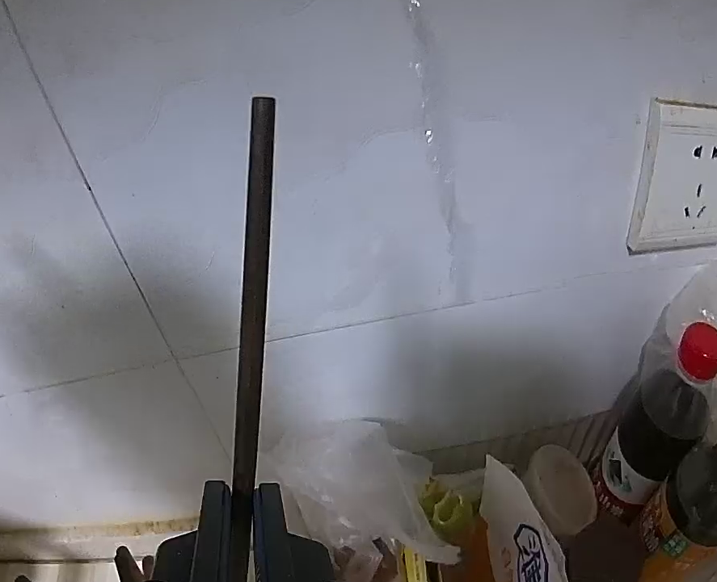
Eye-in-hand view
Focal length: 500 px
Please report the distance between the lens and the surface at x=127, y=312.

~22.6 cm

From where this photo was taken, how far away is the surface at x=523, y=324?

~28.2 cm

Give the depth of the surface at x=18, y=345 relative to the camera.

~22.3 cm

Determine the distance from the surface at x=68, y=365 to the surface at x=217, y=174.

~14.2 cm

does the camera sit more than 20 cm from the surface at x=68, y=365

yep

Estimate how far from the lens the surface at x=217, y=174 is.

~19.4 cm

